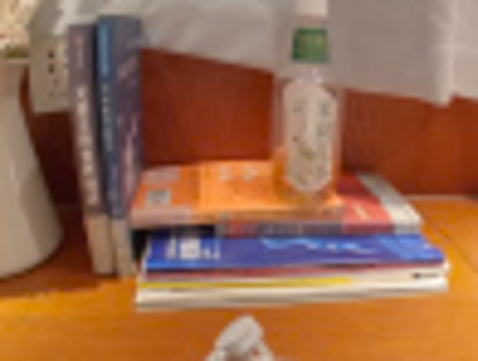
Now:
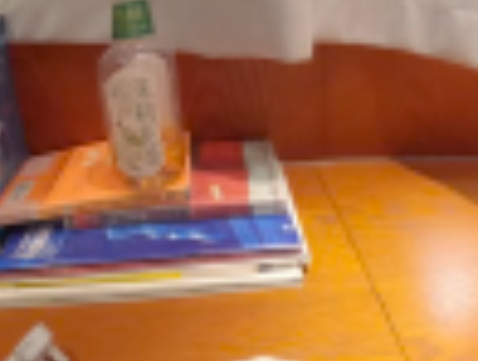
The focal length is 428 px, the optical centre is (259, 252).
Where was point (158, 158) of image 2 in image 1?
[325, 175]
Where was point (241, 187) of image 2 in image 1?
[380, 210]
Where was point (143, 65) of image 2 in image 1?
[323, 89]
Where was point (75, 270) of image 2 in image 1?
[245, 274]
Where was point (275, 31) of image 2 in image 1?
[431, 79]
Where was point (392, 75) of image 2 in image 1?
[475, 124]
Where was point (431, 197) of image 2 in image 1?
out of view
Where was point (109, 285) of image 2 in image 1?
[283, 288]
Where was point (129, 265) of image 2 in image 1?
[299, 271]
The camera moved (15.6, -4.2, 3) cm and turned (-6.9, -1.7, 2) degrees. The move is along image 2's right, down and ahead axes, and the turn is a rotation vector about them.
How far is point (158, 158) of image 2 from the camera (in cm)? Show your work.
Match in image 1: (325, 175)
Lens distortion: small
Without the rotation = (325, 175) rotated by (6.9, 1.7, -2) degrees = (337, 117)
Shift in x = 337 - 158 = 179 px
Pixels from centre = 337 - 259 = 78 px
Depth = (focal length · move right - pixels from centre · move ahead) / shift = (428 · 15.6 - 78 · 3) / 179 = (6676.8 - 234) / 179 = 6442.8 / 179 = 36.0 cm
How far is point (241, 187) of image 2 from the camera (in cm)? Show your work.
Match in image 1: (380, 210)
Lens distortion: small
Without the rotation = (380, 210) rotated by (6.9, 1.7, -2) degrees = (394, 152)
Shift in x = 394 - 241 = 153 px
Pixels from centre = 394 - 259 = 135 px
Depth = (focal length · move right - pixels from centre · move ahead) / shift = (428 · 15.6 - 135 · 3) / 153 = (6676.8 - 405) / 153 = 6271.8 / 153 = 41.0 cm
